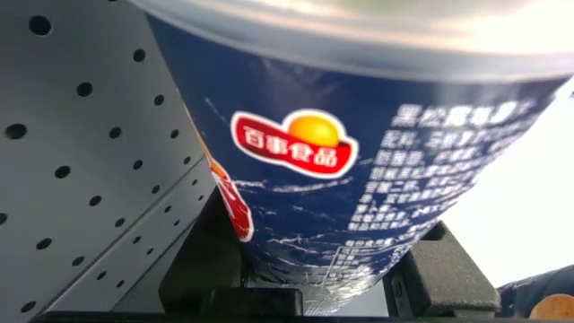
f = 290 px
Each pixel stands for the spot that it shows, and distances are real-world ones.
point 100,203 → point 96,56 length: 6.9 cm
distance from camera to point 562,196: 26.9 cm
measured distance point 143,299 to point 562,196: 36.6 cm
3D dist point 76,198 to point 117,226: 3.4 cm
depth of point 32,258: 12.2 cm
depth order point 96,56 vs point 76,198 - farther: Point 76,198
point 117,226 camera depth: 15.5 cm
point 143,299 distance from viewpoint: 19.6 cm
